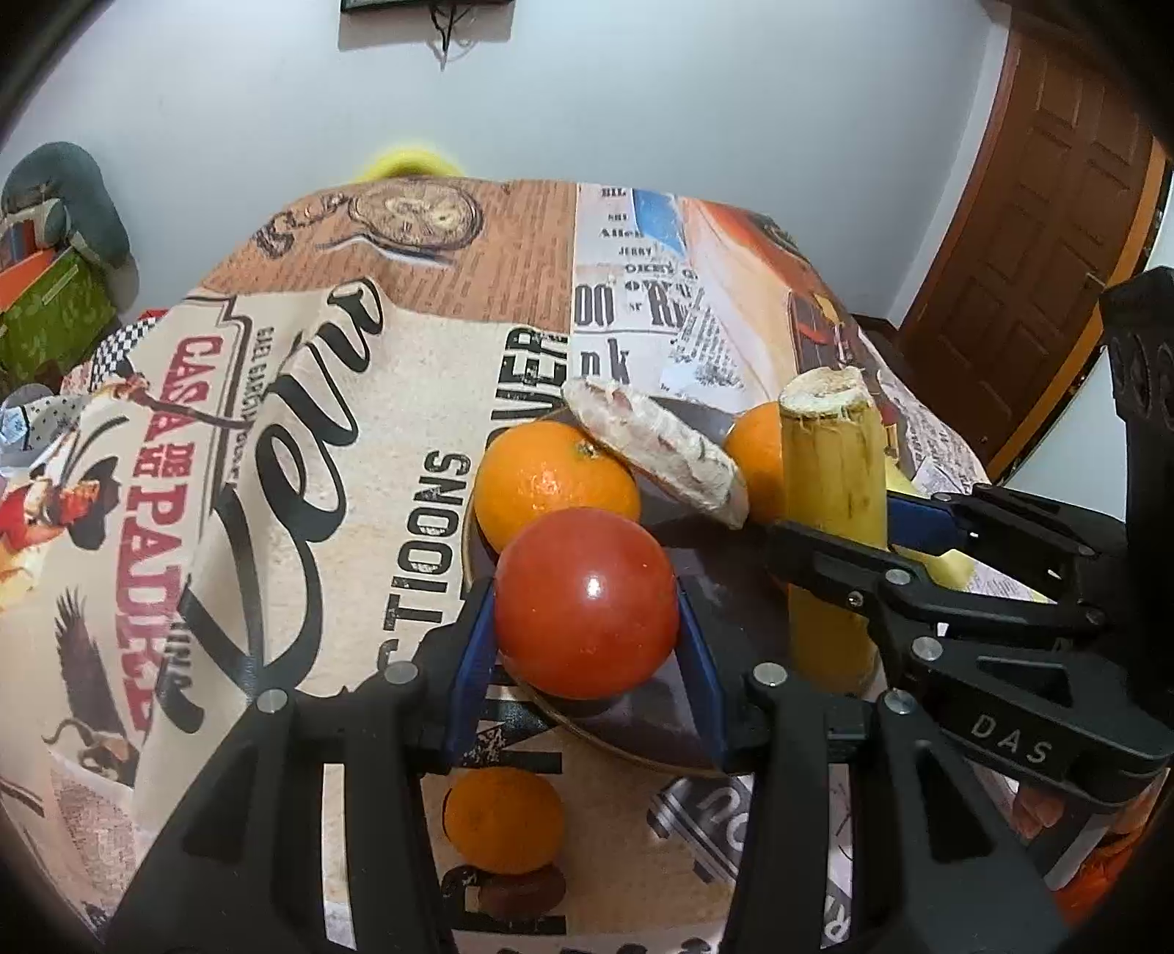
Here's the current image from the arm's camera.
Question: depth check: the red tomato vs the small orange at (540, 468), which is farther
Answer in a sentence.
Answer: Of the pair the red tomato and the small orange at (540, 468), the one farther out is the small orange.

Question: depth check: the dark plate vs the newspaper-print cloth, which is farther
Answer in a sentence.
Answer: Of the pair the dark plate and the newspaper-print cloth, the one farther out is the newspaper-print cloth.

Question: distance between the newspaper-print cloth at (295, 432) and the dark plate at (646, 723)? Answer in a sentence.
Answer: The Euclidean distance from the newspaper-print cloth at (295, 432) to the dark plate at (646, 723) measures 19.8cm.

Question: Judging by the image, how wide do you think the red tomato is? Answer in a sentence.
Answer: From the image, the width of the red tomato is estimated at 4.2cm.

